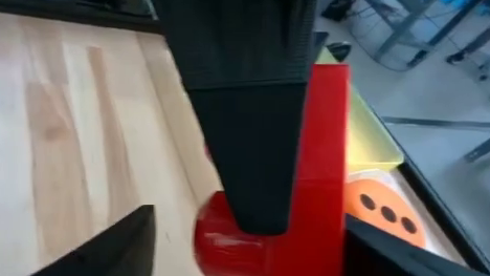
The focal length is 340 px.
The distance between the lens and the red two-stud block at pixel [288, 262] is 8.1 cm.
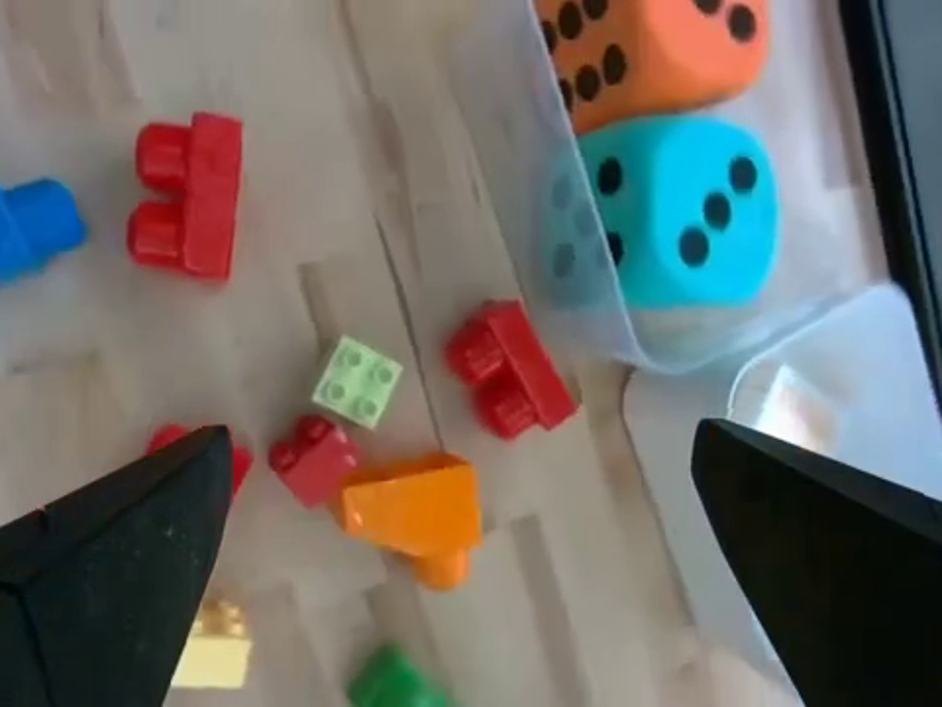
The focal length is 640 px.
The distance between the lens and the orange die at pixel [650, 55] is 26.3 cm.
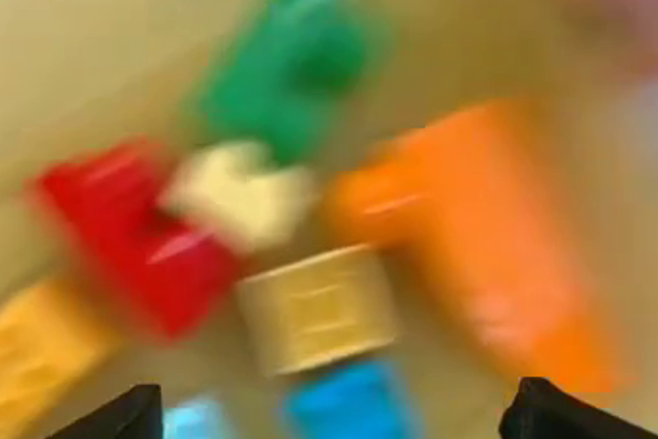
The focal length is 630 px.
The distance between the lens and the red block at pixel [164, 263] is 19.0 cm.
